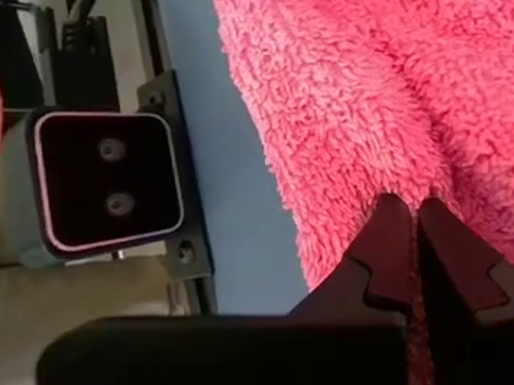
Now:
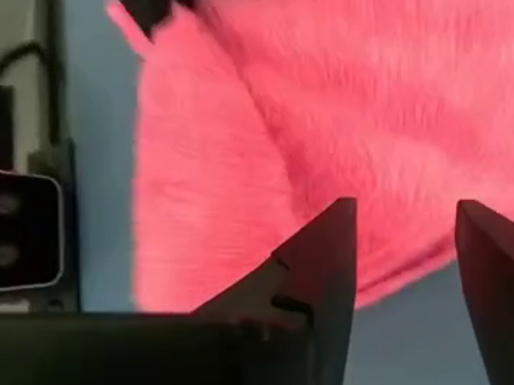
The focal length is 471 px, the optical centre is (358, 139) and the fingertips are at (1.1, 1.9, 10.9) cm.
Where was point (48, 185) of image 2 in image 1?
[155, 124]
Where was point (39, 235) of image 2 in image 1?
[153, 178]
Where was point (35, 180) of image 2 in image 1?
[141, 119]
